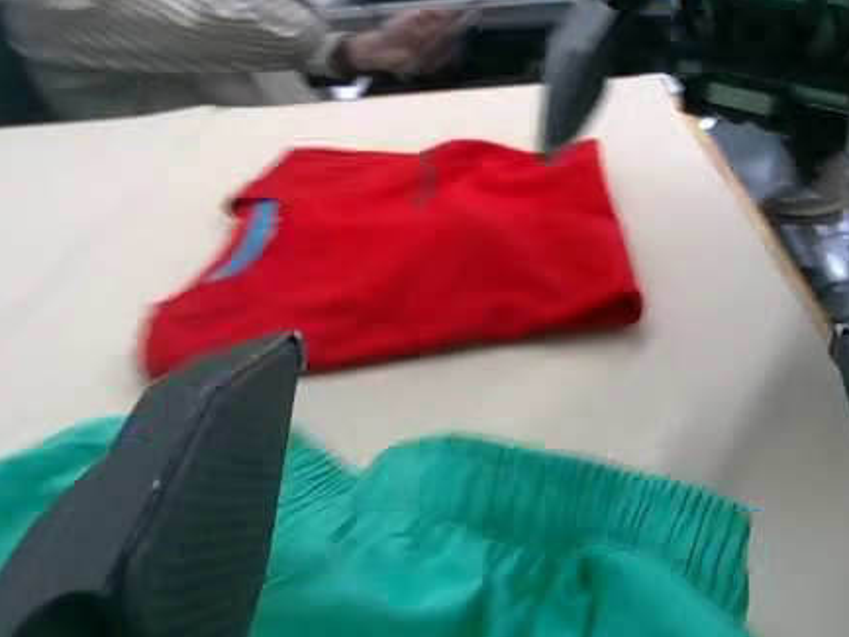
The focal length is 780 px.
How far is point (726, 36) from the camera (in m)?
0.238
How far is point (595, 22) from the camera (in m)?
0.238
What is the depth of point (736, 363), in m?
0.314
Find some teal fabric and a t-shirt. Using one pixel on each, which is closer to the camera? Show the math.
Teal fabric: pixel (475, 600), depth ≈ 18.8 cm
T-shirt: pixel (379, 253), depth ≈ 39.3 cm
Depths: 18.8 < 39.3
Closer: teal fabric
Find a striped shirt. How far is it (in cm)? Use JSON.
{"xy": [126, 26], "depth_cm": 88.1}
